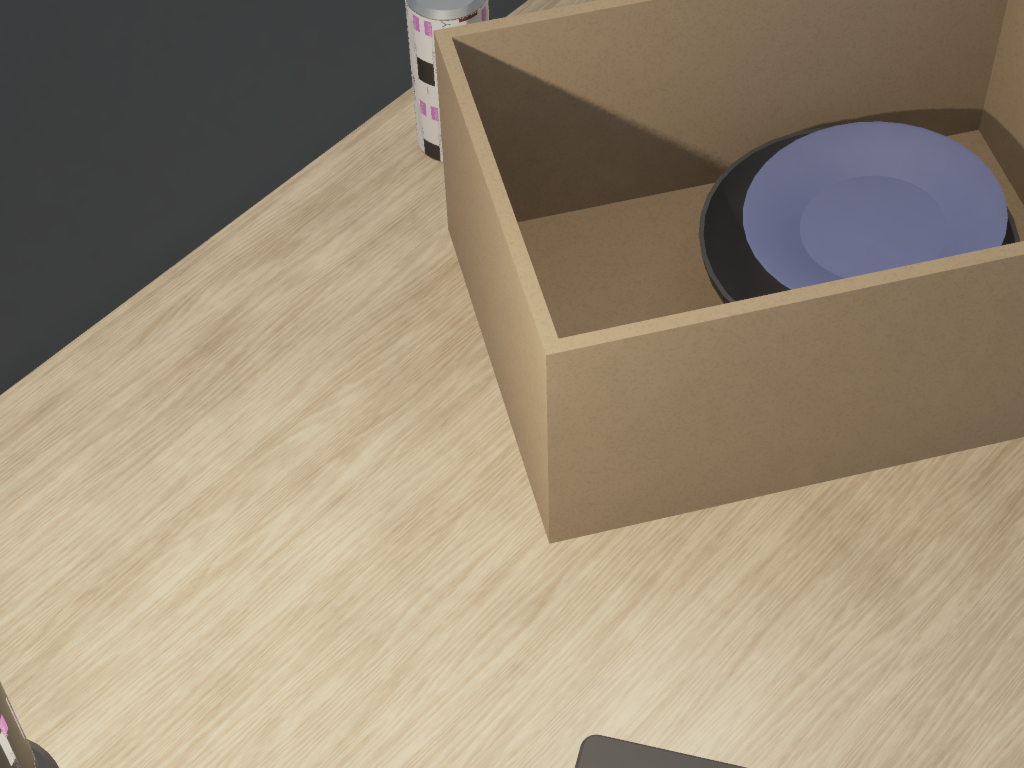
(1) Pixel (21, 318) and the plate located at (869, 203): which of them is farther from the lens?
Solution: pixel (21, 318)
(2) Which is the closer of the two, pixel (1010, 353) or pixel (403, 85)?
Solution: pixel (1010, 353)
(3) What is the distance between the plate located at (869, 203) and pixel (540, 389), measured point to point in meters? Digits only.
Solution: 0.310
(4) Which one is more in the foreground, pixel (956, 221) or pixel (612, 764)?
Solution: pixel (612, 764)
